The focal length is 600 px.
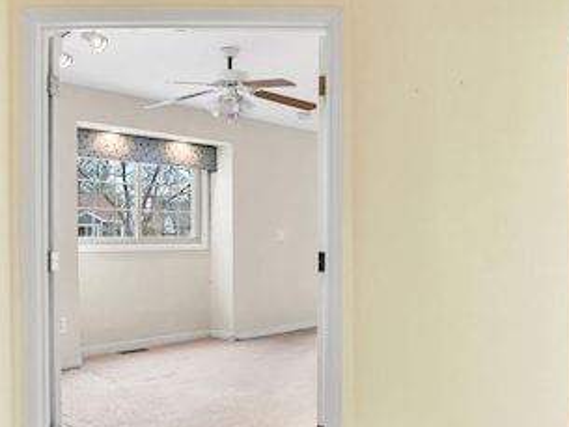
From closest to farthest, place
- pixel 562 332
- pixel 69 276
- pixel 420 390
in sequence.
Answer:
1. pixel 562 332
2. pixel 420 390
3. pixel 69 276

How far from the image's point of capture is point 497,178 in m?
2.11

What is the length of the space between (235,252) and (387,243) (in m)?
4.25

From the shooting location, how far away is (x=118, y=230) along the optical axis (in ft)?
20.6

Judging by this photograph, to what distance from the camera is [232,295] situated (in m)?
6.52

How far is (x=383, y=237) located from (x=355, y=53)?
2.58 ft

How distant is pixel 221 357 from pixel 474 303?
150 inches

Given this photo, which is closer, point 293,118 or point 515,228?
point 515,228

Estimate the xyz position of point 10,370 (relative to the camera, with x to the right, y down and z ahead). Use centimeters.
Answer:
(-114, 67, 263)

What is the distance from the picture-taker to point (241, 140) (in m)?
6.66

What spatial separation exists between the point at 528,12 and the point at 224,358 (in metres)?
4.25

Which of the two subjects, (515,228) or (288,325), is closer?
(515,228)

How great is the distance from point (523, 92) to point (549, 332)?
84cm

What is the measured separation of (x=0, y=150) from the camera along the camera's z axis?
102 inches

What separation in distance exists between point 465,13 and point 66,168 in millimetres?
3995

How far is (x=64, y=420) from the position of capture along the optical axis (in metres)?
3.74

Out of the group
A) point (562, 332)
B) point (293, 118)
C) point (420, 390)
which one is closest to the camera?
point (562, 332)

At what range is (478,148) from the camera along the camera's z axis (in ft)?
7.09

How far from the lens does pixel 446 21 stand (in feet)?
7.42

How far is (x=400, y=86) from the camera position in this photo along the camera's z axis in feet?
7.86

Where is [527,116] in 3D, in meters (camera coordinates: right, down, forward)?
(0.85, -0.34, 2.04)

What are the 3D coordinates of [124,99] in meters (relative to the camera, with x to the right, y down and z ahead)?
(-1.46, -1.04, 5.78)

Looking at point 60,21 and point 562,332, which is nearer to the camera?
point 562,332
